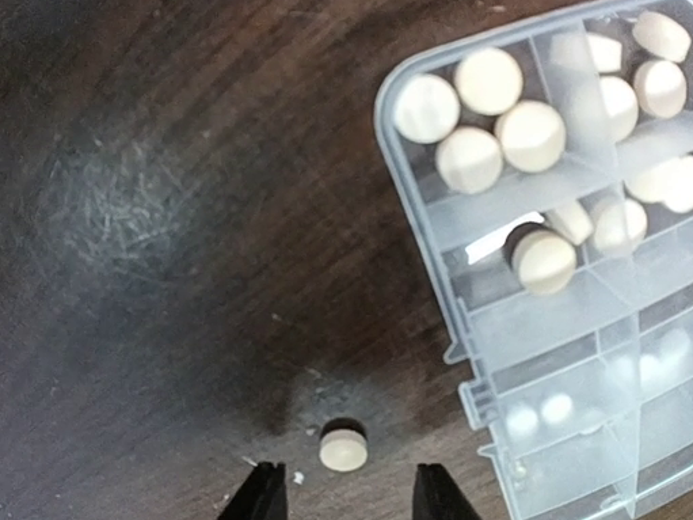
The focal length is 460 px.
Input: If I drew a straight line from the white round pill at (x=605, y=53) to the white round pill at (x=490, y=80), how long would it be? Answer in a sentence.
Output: I'd say 2 cm.
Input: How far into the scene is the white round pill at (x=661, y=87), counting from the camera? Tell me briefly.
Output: 7 cm, roughly.
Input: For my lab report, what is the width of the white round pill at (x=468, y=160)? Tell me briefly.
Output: Looks like 1 cm.
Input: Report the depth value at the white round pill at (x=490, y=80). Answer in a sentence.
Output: The white round pill at (x=490, y=80) sits about 7 cm away.
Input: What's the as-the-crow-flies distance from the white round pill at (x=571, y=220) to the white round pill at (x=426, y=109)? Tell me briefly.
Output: approx 3 cm
